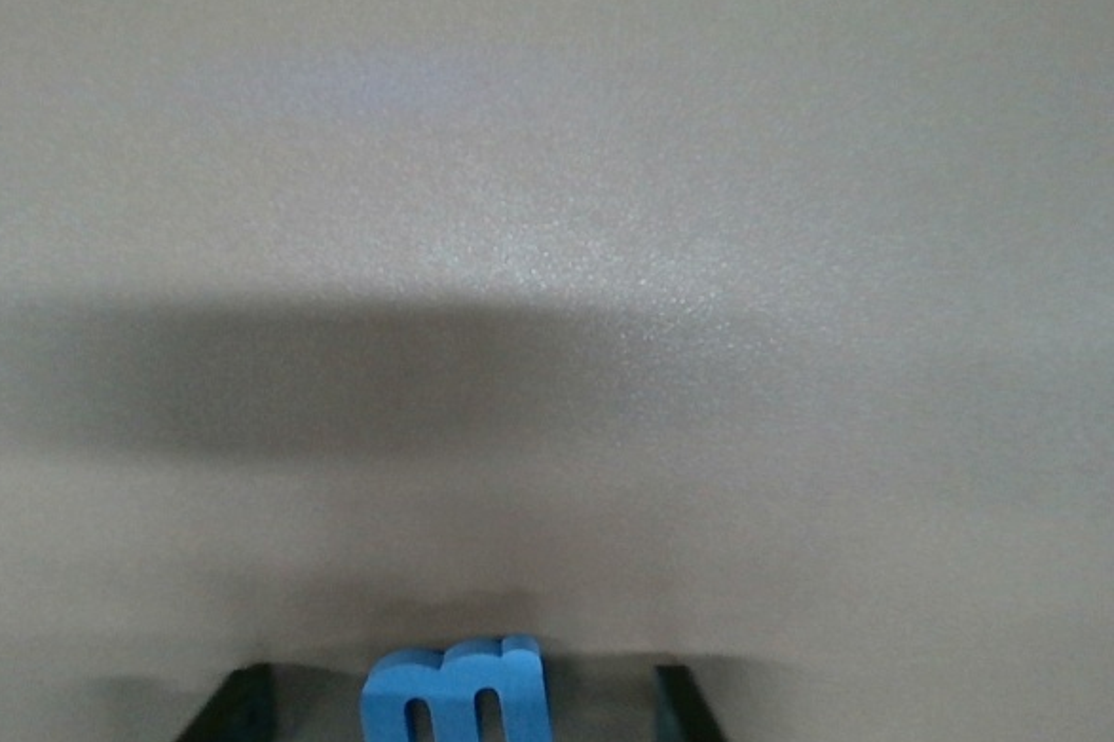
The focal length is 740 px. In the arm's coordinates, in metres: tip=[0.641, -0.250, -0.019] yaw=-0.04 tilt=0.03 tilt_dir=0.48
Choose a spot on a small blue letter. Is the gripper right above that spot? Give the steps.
Small blue letter: pixel (445, 680)
Spot straight below the gripper: (462, 683)
Gap right in the picture ≈ -0.002 m
Gap up in the picture ≈ 0.010 m
Picture right, in the arm's axes = (cos(yaw), sin(yaw)) = (cos(-0.04), sin(-0.04)) = (0.999, -0.040)
Picture up, in the arm's axes = (-sin(yaw), cos(yaw)) = (0.040, 0.999)
Move = gap right · picture right + gap up · picture up = -0.002 · (0.999, -0.040) + 0.010 · (0.040, 0.999) = (-0.002, 0.010) m
Goal = tip + move = (0.641, -0.250) + (-0.002, 0.010) = (0.639, -0.240) m
Distance to move = √((-0.002)² + 0.010²) = 0.010 m
Lined up (within 0.02 m)? 0.010 < 0.02, so yes
